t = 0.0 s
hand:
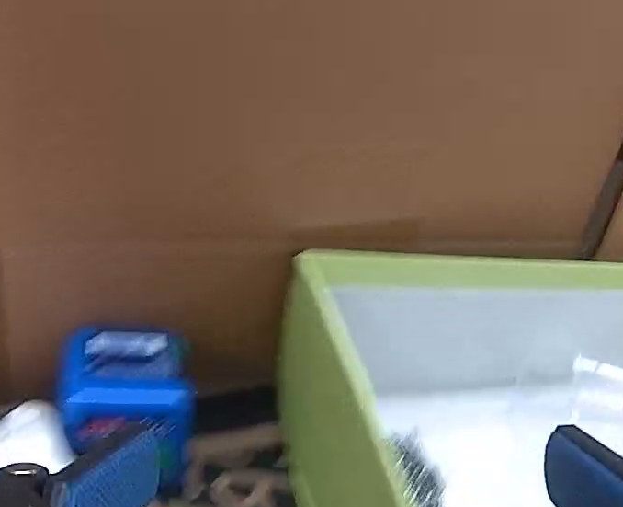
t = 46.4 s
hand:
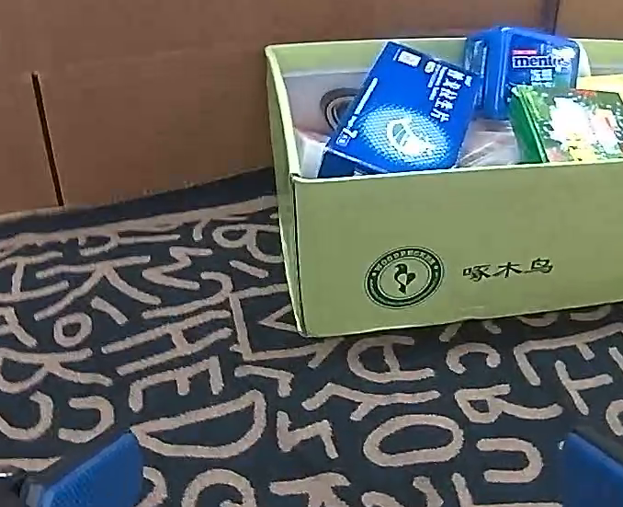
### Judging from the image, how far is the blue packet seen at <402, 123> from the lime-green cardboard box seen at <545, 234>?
roughly 0.083 meters

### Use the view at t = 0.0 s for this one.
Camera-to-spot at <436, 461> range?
roughly 0.333 meters

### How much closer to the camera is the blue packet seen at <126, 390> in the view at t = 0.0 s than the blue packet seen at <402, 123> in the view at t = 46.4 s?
0.042 meters

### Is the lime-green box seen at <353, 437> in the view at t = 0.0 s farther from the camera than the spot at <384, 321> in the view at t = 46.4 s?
no

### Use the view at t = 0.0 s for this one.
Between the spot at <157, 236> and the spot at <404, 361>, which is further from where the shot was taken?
the spot at <404, 361>

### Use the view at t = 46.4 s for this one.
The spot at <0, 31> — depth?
roughly 0.355 meters

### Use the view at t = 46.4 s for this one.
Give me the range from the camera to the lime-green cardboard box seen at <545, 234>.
roughly 0.297 meters

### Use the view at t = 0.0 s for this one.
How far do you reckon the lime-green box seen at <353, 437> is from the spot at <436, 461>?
roughly 0.112 meters

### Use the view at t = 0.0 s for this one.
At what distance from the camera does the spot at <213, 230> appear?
roughly 0.306 meters

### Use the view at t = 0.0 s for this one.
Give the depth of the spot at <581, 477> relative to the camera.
roughly 0.114 meters

